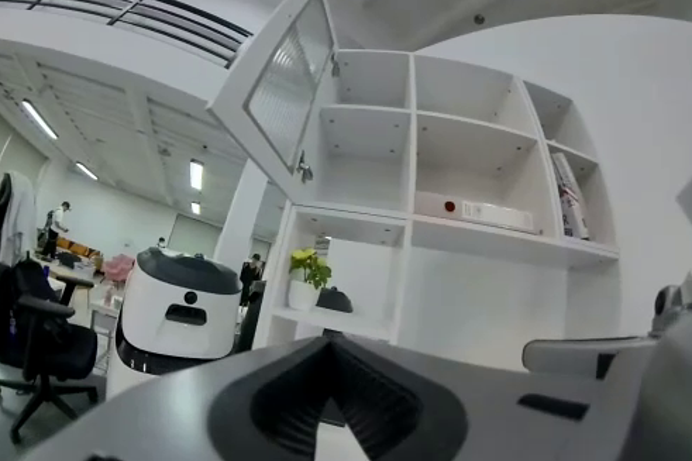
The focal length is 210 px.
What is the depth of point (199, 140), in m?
2.499
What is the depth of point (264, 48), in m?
0.288
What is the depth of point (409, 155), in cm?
50.6
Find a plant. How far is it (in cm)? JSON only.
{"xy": [317, 274], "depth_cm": 50.8}
